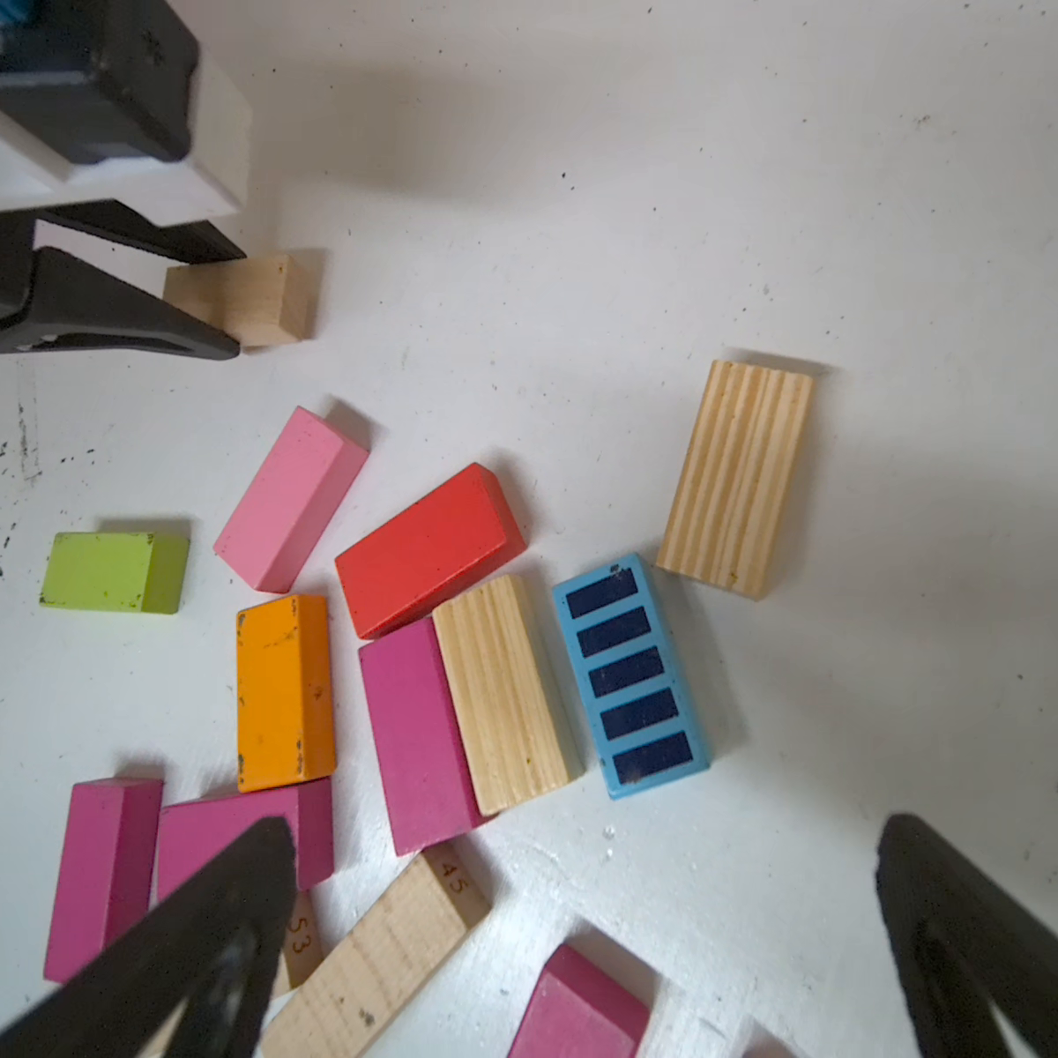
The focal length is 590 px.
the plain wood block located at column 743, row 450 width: 3 cm
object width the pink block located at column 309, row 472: 3 cm
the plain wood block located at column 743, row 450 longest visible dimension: 6 cm
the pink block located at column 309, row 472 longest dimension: 6 cm
